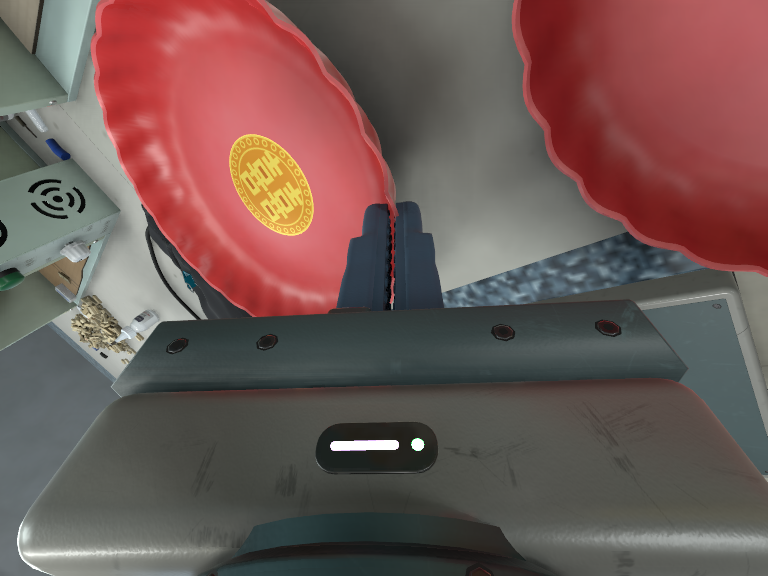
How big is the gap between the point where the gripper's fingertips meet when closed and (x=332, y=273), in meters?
0.082

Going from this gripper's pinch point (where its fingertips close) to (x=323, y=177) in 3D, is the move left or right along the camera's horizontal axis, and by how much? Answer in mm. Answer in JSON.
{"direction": "left", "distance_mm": 37}

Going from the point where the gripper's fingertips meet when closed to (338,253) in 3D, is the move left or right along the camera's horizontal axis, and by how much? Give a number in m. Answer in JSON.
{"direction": "left", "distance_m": 0.033}

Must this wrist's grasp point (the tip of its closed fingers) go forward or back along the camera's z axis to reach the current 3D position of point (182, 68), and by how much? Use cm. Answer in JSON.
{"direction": "forward", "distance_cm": 2.4}

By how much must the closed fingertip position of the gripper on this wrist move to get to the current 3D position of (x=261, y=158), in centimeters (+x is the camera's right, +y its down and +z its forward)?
(-7.5, -4.4, 3.7)

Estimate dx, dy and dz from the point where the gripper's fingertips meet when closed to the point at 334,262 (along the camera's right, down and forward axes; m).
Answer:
(-0.037, 0.014, 0.061)

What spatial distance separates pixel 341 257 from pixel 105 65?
15.7 cm

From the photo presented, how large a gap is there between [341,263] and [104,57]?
0.160 m

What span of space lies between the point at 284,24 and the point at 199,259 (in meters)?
0.192

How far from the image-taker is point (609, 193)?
137mm

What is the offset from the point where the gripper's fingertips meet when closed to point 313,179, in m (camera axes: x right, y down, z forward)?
(-0.043, -0.029, 0.028)

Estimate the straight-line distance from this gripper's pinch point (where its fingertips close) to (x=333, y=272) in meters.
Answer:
0.081

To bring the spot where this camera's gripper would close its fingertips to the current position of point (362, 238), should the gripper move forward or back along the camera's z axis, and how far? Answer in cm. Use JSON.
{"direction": "back", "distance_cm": 3.0}

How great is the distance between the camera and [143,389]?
69mm

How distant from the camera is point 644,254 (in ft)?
0.553

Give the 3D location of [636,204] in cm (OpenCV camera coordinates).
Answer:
(10.2, -3.4, 13.8)

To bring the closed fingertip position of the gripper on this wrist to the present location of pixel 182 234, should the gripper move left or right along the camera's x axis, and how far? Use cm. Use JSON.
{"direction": "left", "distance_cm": 15.5}

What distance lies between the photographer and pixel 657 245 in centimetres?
13.3

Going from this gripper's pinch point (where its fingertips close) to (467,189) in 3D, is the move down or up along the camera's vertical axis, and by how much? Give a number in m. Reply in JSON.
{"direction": "up", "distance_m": 0.023}

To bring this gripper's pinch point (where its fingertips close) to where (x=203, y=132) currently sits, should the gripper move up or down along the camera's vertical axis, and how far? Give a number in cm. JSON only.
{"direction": "up", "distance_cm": 6.3}
